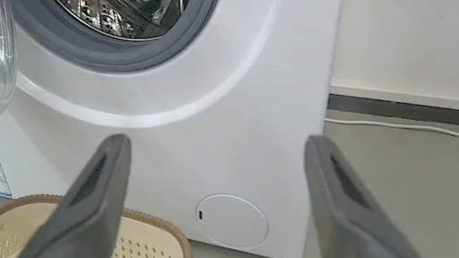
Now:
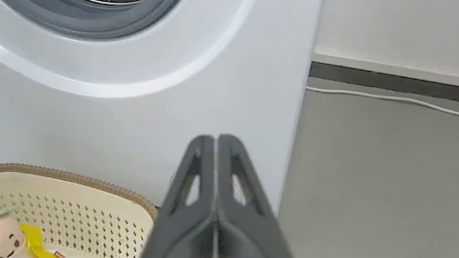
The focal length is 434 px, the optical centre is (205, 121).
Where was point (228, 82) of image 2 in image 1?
[250, 107]
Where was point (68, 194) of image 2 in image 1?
hidden
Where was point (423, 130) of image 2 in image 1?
[447, 157]
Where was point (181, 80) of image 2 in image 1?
[204, 107]
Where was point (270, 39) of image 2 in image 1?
[289, 63]
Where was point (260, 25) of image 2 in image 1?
[279, 49]
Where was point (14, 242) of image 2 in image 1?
out of view
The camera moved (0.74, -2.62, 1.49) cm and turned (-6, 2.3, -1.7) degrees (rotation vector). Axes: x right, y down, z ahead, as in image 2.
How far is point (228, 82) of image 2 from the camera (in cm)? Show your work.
Same point in image 1: (250, 107)
Lens distortion: small
Corrected for the turn = (250, 107) rotated by (6, -2.3, 1.7) degrees = (234, 62)
Parallax in y = 62 - 82 = -20 px
Pixels from centre = 62 - 121 = -59 px
Depth = (focal length * move down - pixels from centre * move ahead) / parallax = (434 * (-2.62) - (-59) * 1.49) / (-20) = (-1137.08 - (-87.91)) / (-20) = -1049.17 / (-20) = 52.5 cm
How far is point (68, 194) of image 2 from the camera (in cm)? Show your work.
Same point in image 1: hidden, so can't triangulate
Depth by eye ≈ 60.5 cm
